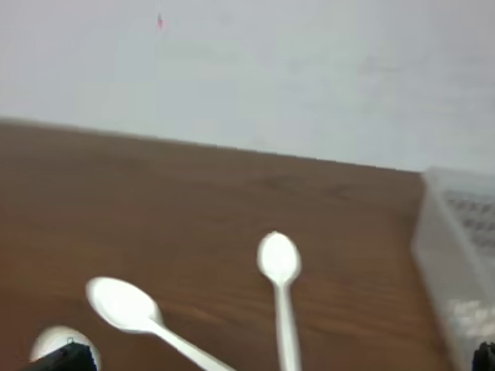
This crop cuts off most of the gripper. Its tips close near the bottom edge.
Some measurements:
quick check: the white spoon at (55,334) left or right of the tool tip left
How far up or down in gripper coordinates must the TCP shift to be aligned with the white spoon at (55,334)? 0.129 m down
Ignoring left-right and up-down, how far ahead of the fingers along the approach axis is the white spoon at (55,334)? ~0.156 m
